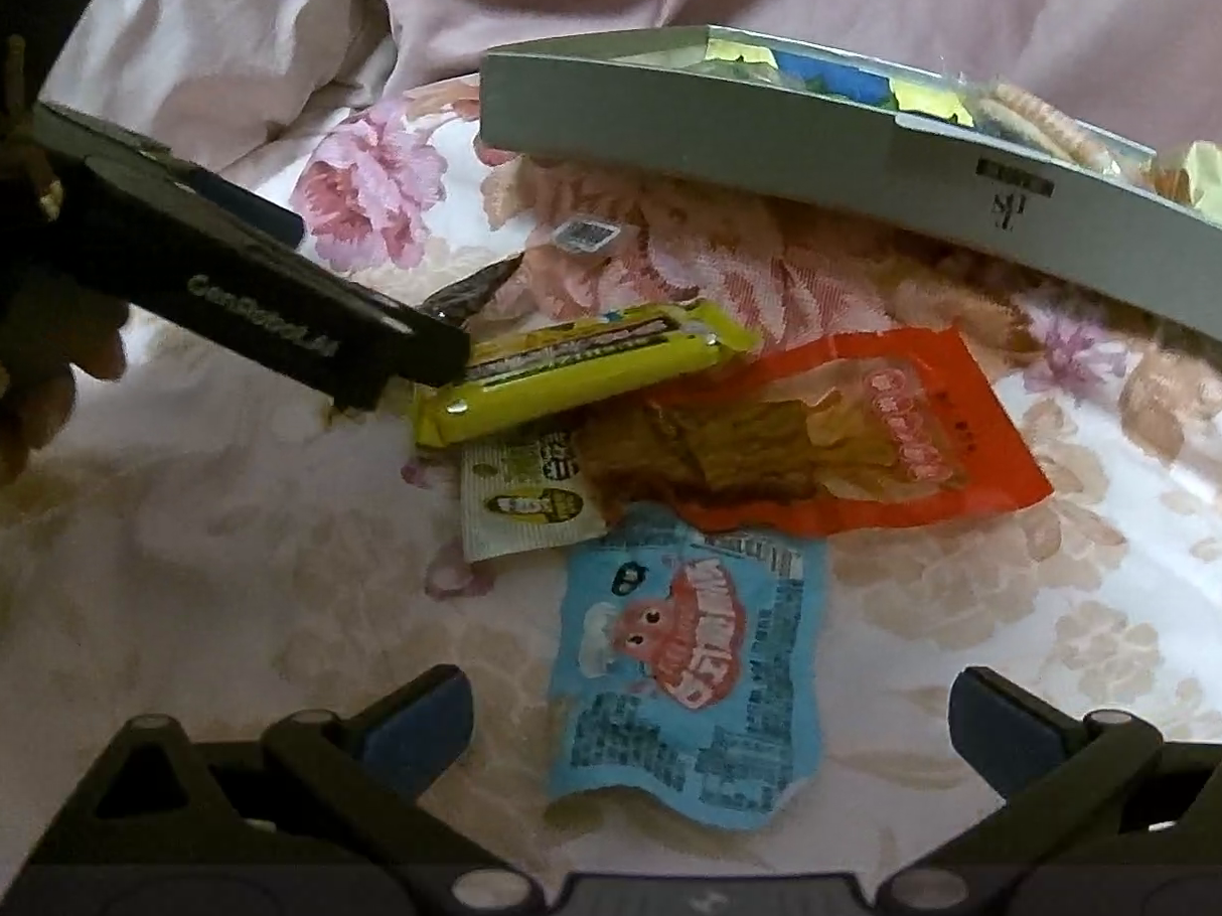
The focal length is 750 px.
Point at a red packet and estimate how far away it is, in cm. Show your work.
Pixel: (847, 432)
Edges: (582, 467), (1006, 414)
Size in pixels = √((1006 − 582)² + (467 − 414)²) = 427 px
Physical size ≈ 12.8 cm
Distance = focal length × physical size ÷ size in pixels = 750 × 12.8 ÷ 427 = 22.5 cm
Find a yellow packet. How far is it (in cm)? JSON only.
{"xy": [540, 372], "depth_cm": 21.6}
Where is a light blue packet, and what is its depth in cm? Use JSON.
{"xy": [684, 696], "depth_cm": 15.5}
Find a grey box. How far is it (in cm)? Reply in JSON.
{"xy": [612, 100], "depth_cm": 21.4}
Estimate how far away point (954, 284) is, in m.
0.235
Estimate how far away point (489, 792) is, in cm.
14.1
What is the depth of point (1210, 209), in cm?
18.3
